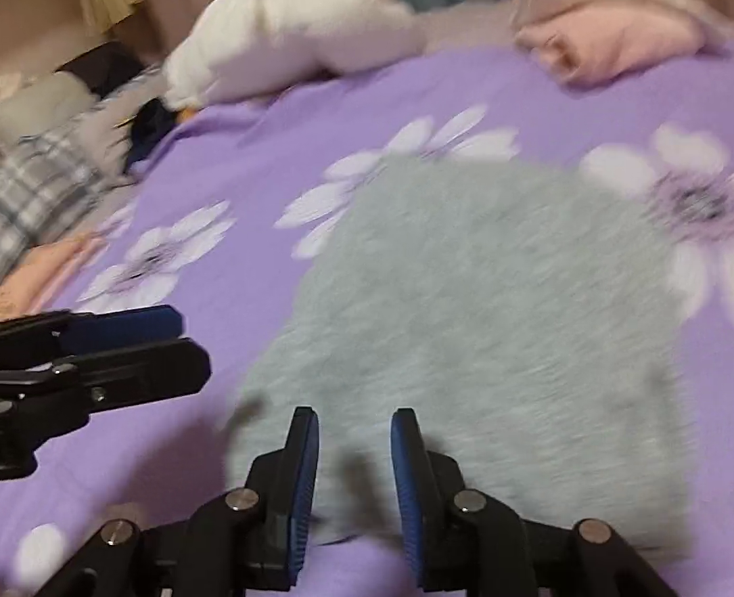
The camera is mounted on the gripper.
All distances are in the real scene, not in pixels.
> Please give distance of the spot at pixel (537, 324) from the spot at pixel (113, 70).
165.5cm.
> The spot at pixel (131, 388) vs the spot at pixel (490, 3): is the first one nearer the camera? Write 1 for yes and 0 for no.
1
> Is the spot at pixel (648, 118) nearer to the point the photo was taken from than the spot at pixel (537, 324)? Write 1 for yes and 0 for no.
0
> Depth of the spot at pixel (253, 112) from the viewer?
62.0cm.
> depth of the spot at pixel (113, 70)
115.6cm.
